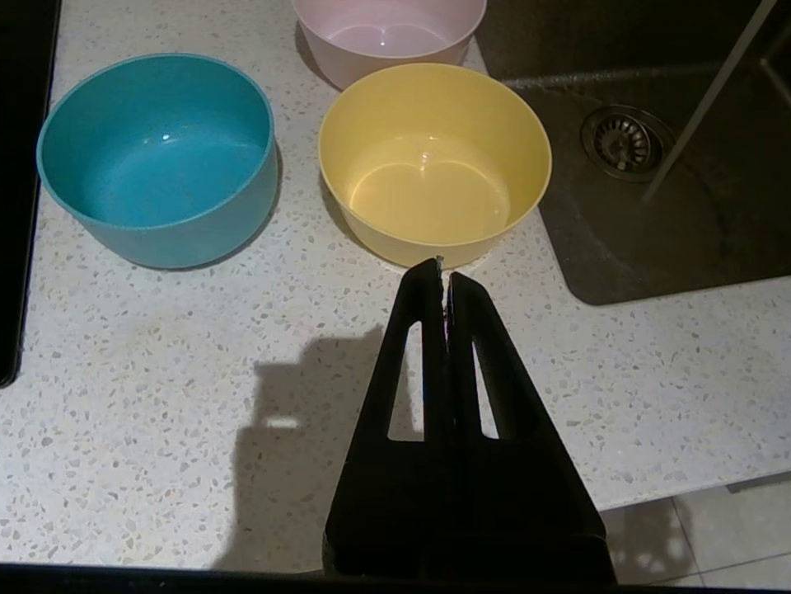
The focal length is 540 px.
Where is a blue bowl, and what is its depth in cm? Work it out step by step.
Location: (160, 157)
Edges: (158, 54), (158, 269)
Size in the image = 269 − 54 = 215 px
Actual size ≈ 12.2 cm
Depth = focal length × actual size ÷ size in the image = 540 × 12.2 ÷ 215 = 30.6 cm
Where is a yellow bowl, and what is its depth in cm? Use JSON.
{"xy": [435, 160], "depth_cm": 33.8}
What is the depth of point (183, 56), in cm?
29.6
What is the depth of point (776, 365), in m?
0.295
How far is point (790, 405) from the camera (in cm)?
28.5
